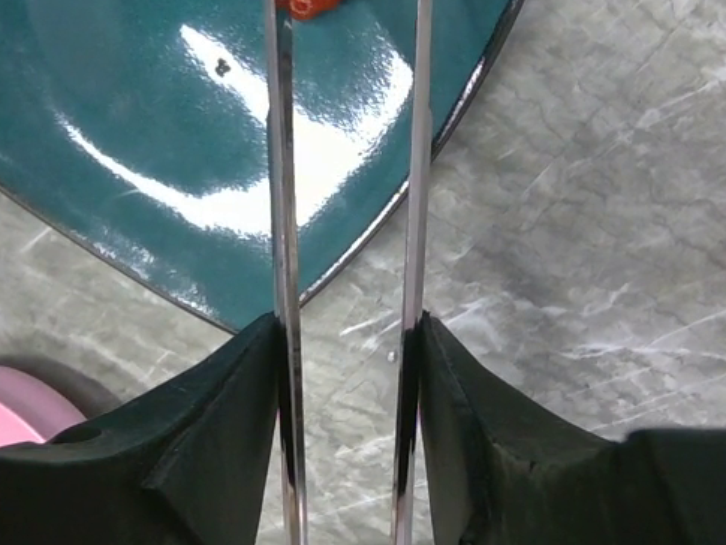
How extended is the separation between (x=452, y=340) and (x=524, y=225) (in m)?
0.099

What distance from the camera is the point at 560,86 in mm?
188

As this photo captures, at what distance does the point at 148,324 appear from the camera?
0.843 feet

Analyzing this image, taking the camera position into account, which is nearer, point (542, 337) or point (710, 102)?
point (710, 102)

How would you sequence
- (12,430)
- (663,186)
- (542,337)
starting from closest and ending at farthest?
1. (663,186)
2. (542,337)
3. (12,430)

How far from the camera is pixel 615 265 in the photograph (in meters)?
0.209

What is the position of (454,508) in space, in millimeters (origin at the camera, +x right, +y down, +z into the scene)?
(13, 32, 82)

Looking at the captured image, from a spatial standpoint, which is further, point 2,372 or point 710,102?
point 2,372

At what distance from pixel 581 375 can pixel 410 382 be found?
0.119 meters

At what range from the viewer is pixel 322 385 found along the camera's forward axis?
0.832ft

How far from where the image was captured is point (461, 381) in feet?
0.325

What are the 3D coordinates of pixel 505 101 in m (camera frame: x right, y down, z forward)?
(0.047, -0.057, 0.193)

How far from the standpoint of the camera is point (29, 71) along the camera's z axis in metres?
0.201

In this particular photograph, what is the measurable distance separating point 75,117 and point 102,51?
0.026 m

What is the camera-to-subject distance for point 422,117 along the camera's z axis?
15.0cm

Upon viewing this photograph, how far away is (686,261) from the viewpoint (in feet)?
0.669

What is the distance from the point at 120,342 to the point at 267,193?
111 millimetres

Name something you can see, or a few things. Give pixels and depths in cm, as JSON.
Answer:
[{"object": "teal square plate", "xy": [89, 81], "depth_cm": 20.1}]
